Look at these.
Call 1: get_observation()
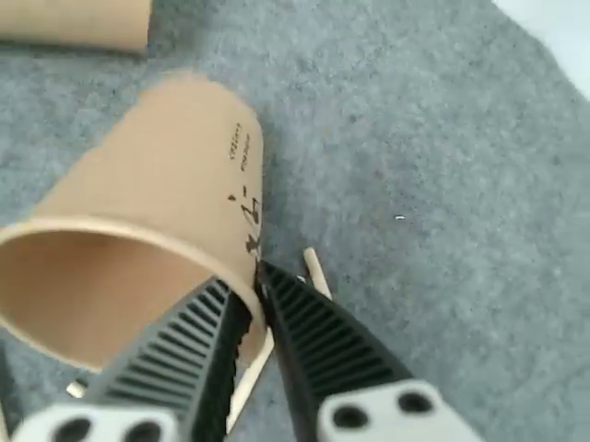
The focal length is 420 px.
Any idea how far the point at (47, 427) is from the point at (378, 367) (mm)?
61
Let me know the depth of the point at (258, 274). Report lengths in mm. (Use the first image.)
118
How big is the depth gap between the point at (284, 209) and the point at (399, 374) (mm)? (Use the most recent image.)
111
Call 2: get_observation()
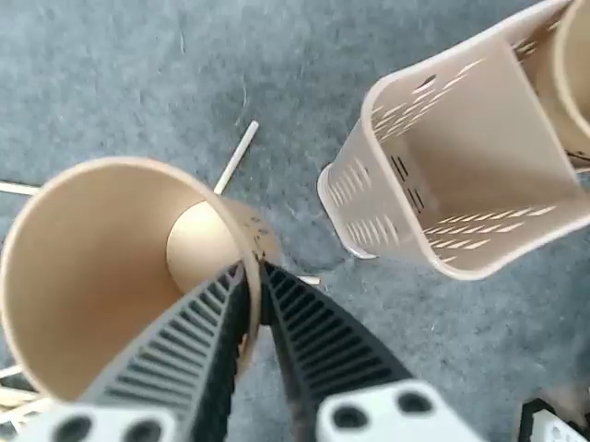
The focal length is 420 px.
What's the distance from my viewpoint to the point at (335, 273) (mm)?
282
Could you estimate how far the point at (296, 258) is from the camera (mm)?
285
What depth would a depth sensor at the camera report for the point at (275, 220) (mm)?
282
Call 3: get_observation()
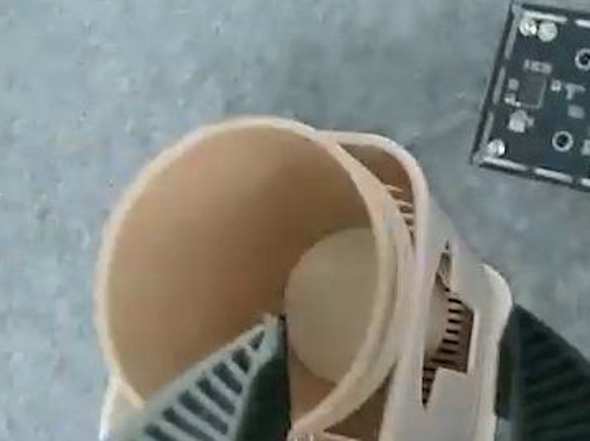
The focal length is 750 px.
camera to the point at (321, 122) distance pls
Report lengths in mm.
306
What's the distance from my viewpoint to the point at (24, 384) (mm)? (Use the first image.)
161
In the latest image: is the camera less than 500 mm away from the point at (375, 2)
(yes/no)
yes
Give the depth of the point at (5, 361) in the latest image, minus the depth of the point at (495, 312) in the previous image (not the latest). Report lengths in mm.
57
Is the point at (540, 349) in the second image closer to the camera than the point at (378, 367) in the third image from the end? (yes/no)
no
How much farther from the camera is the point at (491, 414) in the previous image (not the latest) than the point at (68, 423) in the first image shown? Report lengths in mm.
223
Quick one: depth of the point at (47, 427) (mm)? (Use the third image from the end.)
70
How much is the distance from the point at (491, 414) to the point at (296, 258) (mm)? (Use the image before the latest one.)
175
